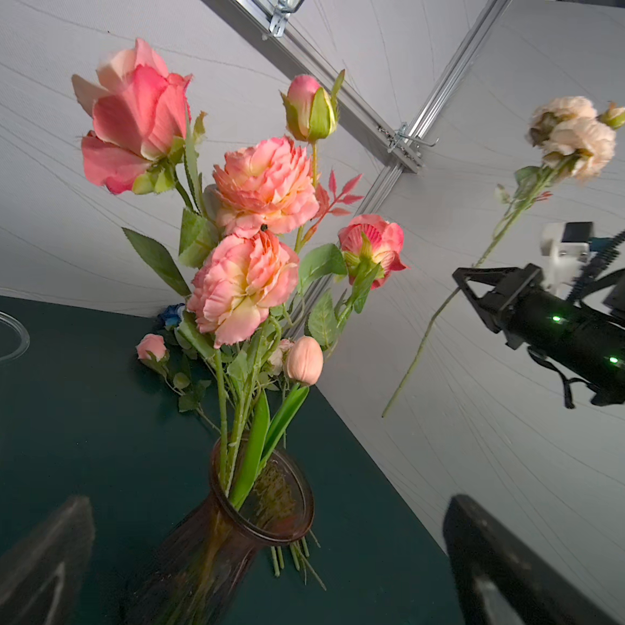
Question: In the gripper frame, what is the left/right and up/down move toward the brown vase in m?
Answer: left: 0.069 / down: 0.251

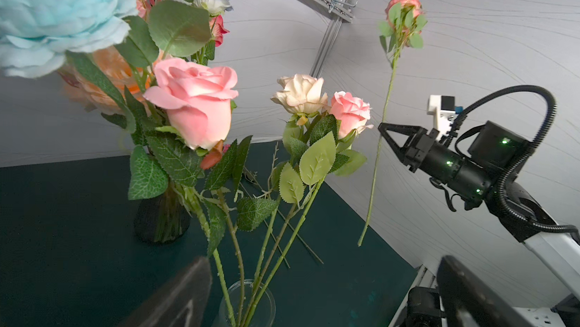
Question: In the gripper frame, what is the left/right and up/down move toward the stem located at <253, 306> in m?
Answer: left: 0.084 / down: 0.221

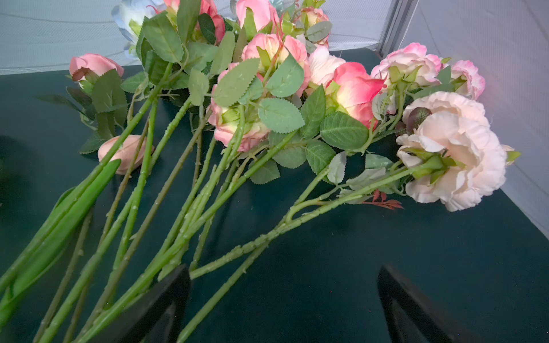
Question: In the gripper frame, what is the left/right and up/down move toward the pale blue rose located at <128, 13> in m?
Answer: left: 0.187 / up: 0.138

